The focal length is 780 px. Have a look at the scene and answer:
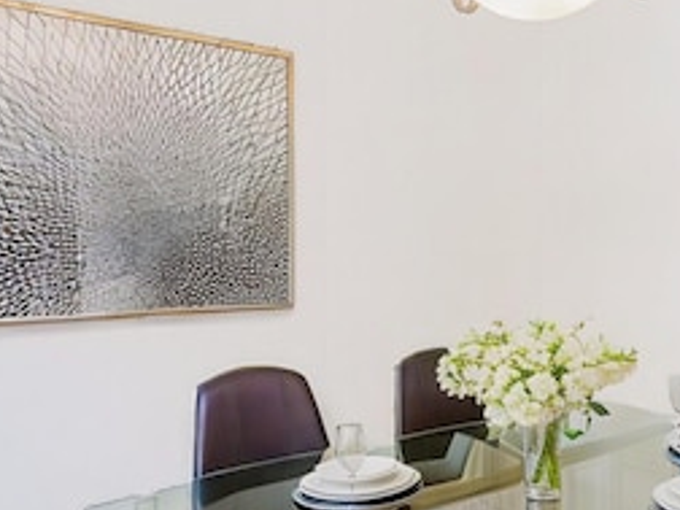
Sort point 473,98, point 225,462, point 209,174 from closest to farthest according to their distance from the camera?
point 225,462
point 209,174
point 473,98

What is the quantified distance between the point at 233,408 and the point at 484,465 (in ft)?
2.20

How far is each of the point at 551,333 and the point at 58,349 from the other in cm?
143

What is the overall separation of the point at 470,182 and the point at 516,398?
1.75 meters

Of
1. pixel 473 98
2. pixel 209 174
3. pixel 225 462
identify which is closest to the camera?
pixel 225 462

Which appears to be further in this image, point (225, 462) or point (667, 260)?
point (667, 260)

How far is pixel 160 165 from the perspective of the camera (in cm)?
253

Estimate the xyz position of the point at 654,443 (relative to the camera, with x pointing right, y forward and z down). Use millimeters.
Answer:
(873, 2047, 532)

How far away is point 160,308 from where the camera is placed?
8.35 ft

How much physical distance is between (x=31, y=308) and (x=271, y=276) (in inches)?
26.8

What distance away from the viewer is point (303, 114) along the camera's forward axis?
2.77 meters

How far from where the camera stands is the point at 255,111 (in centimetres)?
266

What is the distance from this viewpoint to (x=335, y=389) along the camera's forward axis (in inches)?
112

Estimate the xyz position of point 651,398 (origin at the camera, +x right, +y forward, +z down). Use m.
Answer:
(1.18, 2.80, 0.55)

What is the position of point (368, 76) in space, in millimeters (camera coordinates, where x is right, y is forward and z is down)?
(120, 2911, -651)

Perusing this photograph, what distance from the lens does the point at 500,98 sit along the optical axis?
126 inches

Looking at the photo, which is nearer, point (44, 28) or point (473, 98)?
point (44, 28)

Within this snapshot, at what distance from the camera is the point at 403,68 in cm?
298

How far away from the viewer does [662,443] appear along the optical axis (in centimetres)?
204

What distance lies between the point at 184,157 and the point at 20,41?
1.65 feet

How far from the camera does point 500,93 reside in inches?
126

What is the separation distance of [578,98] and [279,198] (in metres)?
1.30
